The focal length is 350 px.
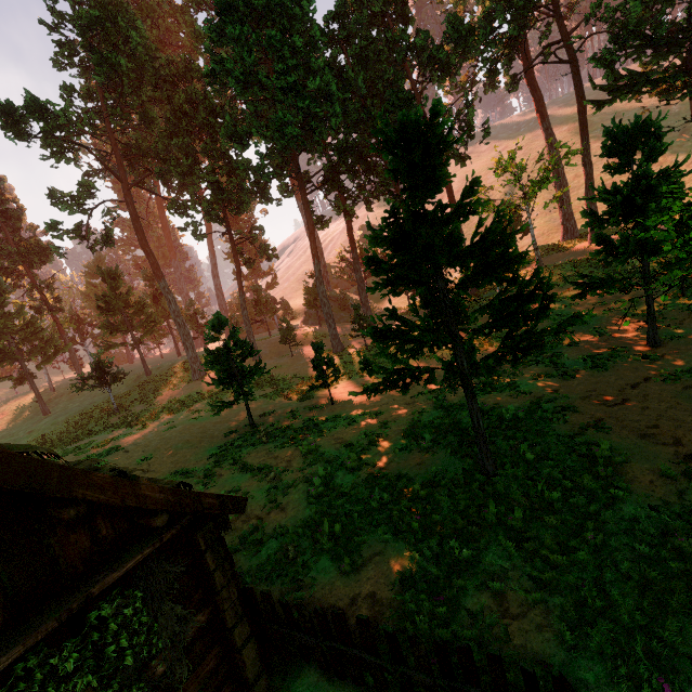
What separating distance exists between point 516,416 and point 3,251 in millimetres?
46487

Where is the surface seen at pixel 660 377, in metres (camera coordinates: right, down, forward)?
(10.98, 1.12, 12.12)

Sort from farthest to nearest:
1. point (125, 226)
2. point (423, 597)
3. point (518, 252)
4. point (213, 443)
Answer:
point (125, 226) > point (213, 443) > point (518, 252) > point (423, 597)

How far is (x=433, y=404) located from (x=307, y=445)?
5.39 m

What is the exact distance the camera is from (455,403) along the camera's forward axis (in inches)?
539

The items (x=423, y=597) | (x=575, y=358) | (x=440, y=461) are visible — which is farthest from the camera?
(x=575, y=358)

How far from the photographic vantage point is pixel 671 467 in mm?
7608

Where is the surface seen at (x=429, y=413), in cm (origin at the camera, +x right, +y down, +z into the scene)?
(326, 264, 1352)

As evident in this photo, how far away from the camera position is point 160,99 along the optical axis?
29621 mm

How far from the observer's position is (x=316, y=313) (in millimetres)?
37944

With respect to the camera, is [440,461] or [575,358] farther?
[575,358]

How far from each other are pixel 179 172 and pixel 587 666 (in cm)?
3156

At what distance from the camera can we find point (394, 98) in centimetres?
2273

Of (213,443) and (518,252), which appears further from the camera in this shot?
(213,443)

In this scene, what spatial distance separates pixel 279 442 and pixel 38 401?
3383 cm

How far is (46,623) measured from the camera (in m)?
3.91

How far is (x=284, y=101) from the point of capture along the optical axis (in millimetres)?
22372

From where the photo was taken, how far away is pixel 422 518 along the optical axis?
816 cm

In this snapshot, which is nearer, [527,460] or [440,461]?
[527,460]

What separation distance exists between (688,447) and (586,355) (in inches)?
289

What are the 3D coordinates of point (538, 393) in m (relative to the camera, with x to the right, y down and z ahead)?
(7.08, 1.77, 12.73)

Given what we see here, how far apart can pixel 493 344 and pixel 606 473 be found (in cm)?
1263

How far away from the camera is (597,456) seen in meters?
8.29
